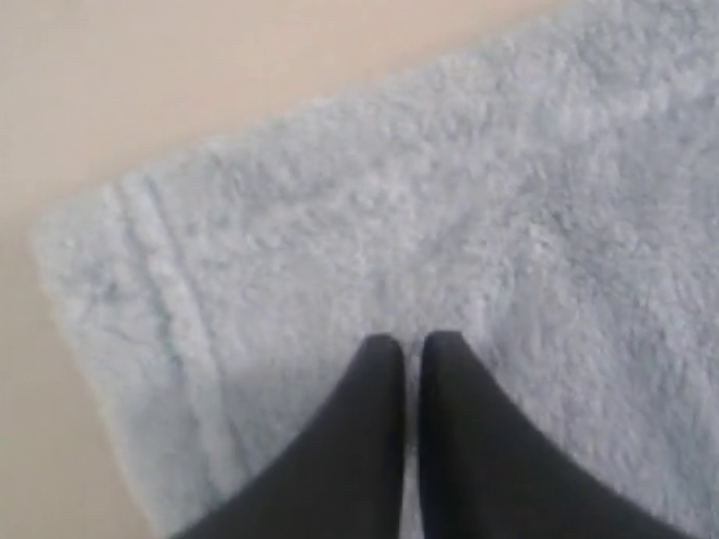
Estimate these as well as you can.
- lens-to-towel @ x=615, y=195 distance (cm): 13
- measured distance the towel @ x=615, y=195 to the spot at x=674, y=21 (cm): 3
- the spot at x=456, y=55 observed depth (cm): 14
- depth reading for the spot at x=534, y=349 (cm): 13
- distance from camera to the spot at x=493, y=70 (cm): 14
- depth to the spot at x=674, y=21 (cm): 13
